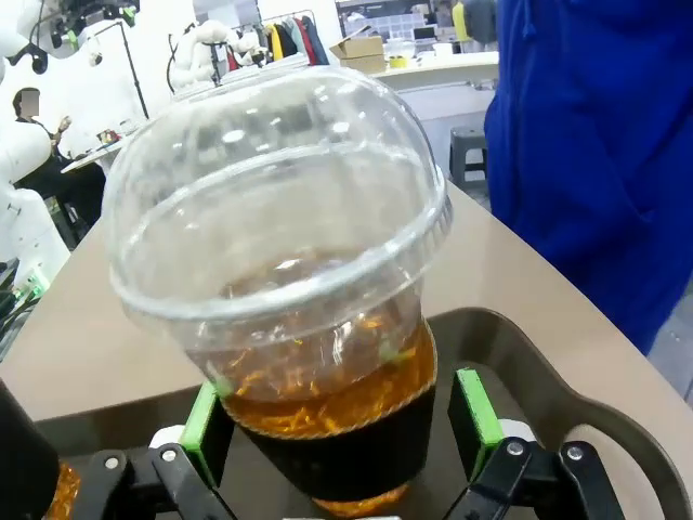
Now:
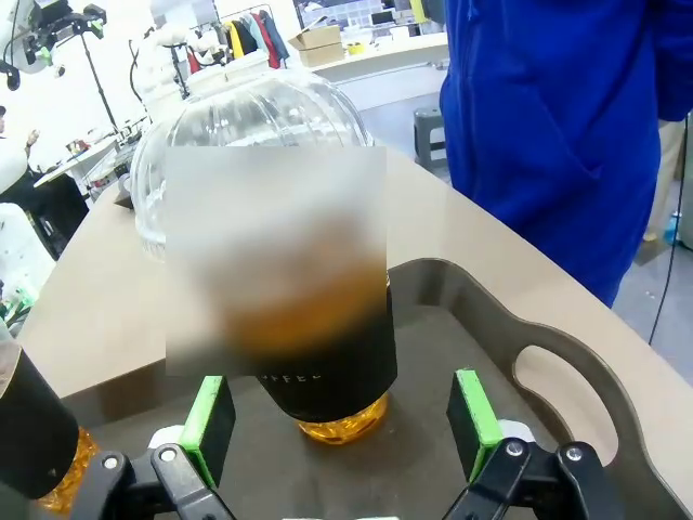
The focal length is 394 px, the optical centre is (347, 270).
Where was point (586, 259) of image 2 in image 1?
[630, 307]
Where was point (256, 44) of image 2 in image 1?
[296, 49]
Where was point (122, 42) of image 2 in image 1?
[162, 36]
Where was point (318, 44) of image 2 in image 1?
[360, 54]
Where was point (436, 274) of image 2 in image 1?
[485, 329]
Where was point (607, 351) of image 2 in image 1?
[662, 430]
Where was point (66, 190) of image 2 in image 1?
[94, 179]
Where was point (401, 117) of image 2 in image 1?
[437, 135]
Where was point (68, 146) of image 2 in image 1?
[99, 136]
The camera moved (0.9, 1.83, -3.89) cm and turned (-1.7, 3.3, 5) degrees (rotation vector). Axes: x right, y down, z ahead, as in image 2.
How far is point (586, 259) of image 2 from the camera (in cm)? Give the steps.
Same point in image 1: (630, 307)
Lens distortion: too large to triangulate
Estimated depth ≈ 43.1 cm
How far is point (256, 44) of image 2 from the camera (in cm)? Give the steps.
Same point in image 1: (296, 49)
Lens distortion: too large to triangulate
Estimated depth ≈ 358.9 cm
